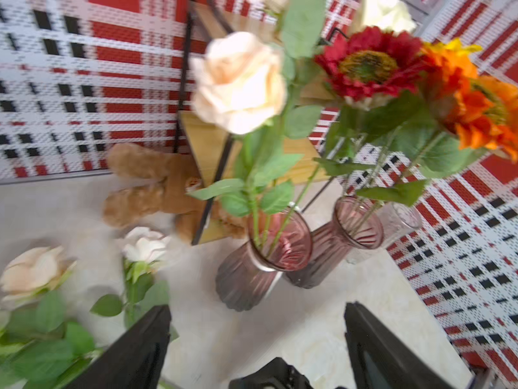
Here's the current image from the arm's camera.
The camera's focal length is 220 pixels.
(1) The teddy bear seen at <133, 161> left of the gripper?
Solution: yes
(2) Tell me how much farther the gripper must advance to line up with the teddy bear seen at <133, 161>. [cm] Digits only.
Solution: 31.2
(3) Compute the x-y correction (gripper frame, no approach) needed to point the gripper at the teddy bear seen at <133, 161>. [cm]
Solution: 22.1 to the left / 4.3 down
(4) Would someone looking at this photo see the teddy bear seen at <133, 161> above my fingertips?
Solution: yes
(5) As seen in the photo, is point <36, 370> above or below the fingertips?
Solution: below
